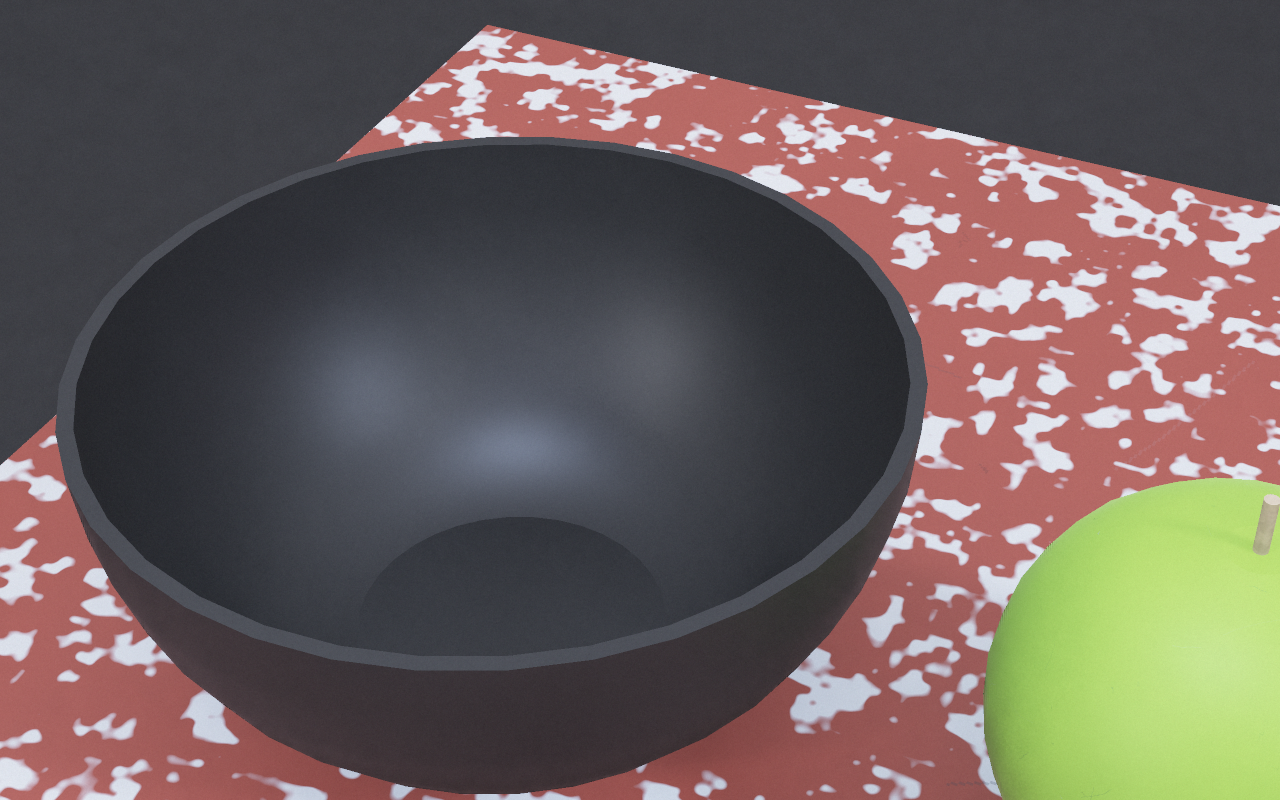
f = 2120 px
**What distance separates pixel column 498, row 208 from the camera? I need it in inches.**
17.2 in

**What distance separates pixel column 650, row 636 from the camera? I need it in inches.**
12.5 in

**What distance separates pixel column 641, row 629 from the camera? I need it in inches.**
16.1 in

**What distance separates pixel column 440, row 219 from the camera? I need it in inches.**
17.2 in

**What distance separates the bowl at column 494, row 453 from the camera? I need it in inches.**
17.4 in

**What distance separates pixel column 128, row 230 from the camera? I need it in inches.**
87.3 in

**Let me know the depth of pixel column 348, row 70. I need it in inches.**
97.5 in

